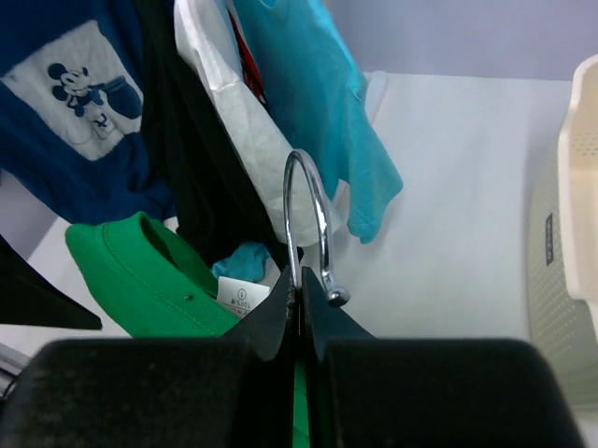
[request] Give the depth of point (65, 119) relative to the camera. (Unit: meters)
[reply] The distance between the lens and point (65, 119) is 0.626 meters.
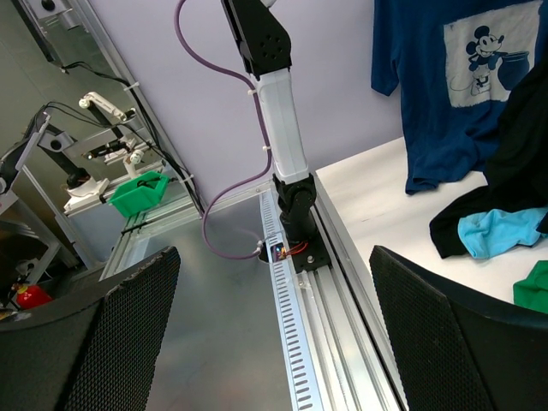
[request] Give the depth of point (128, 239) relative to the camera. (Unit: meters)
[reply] The distance between the lens and point (128, 239) is 0.999 meters.
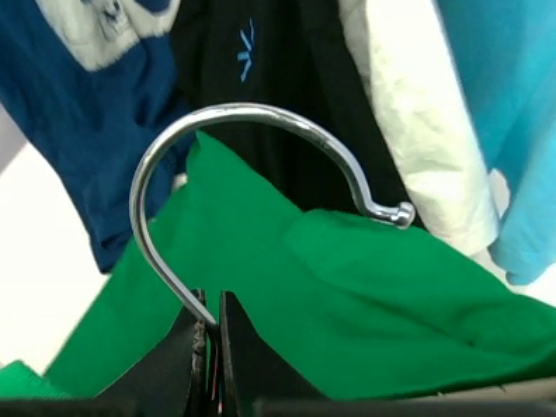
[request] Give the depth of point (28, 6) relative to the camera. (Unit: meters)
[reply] The distance between the lens and point (28, 6) is 0.608 meters.
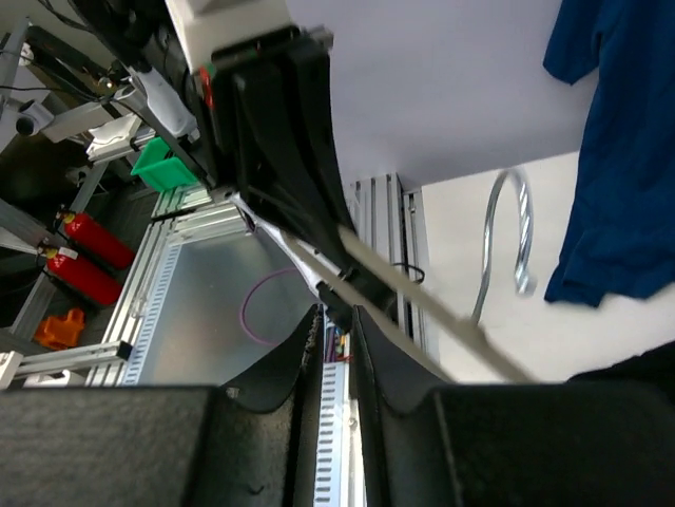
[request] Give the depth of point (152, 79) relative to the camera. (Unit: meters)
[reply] The distance between the lens and point (152, 79) is 0.365 meters.
